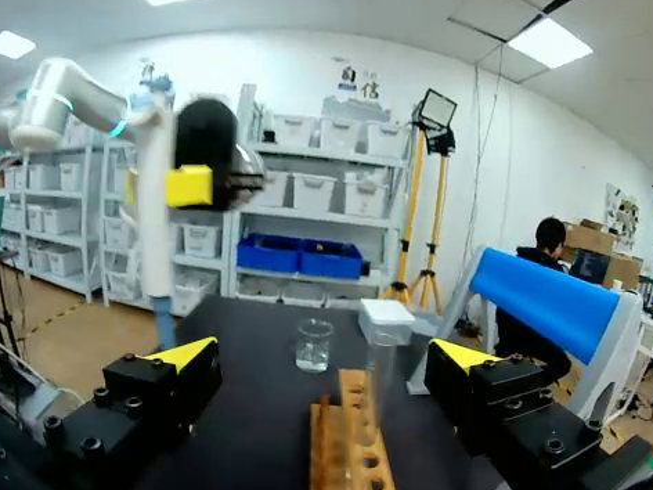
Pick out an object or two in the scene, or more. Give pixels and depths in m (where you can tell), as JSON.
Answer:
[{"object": "held pipette", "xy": [157, 194], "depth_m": 0.159}, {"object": "beaker", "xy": [316, 345]}, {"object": "rack", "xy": [354, 472], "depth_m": 0.200}]

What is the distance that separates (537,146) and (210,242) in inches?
130.96

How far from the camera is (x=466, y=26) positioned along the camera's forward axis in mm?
1671

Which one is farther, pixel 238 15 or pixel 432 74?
pixel 432 74

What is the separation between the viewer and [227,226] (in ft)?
6.274

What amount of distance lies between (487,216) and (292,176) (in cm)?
189.6

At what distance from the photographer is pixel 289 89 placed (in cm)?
226.5

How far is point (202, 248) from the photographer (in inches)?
78.59

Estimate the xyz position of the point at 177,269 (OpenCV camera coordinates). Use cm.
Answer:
(-123.3, 20.3, 220.1)

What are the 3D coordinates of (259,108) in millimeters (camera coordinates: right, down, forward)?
(-544, -1103, 2144)

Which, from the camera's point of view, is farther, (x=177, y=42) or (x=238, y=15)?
(x=177, y=42)

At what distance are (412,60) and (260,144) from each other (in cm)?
168.8

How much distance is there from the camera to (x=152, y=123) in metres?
0.144

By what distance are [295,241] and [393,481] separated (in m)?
2.198

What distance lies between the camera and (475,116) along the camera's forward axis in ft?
7.724

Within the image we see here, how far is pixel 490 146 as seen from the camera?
7.914ft

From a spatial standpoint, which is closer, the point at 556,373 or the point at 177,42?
the point at 556,373

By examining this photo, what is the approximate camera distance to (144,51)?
6.855 ft
